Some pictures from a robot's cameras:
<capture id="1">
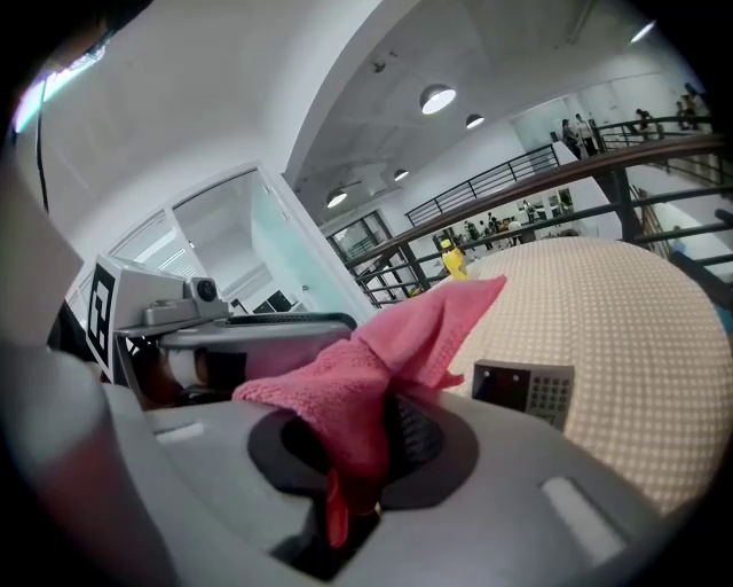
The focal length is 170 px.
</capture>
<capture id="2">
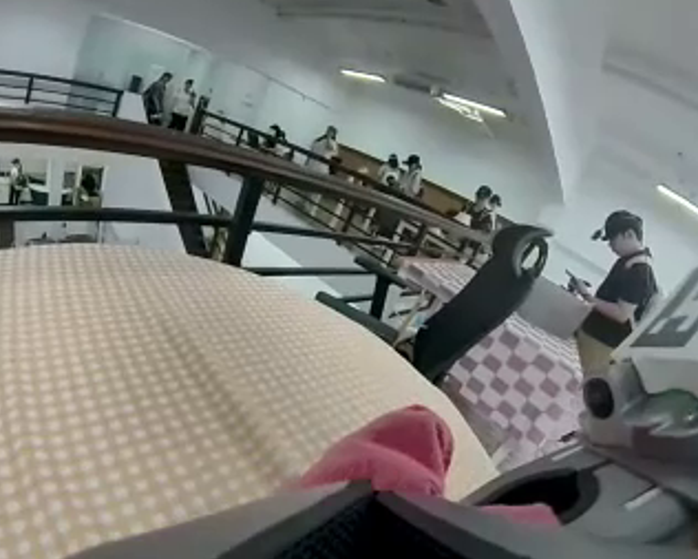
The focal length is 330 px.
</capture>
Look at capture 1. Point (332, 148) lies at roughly 3.64 meters from the camera.
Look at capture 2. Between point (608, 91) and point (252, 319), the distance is 5.56 meters.
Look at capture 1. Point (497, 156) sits 4.04 meters from the camera.
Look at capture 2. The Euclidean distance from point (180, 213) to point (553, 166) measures 4.66 meters.
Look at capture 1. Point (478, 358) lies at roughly 0.36 meters from the camera.
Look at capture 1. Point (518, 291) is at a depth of 0.43 meters.
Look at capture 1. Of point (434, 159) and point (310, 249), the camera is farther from point (434, 159).
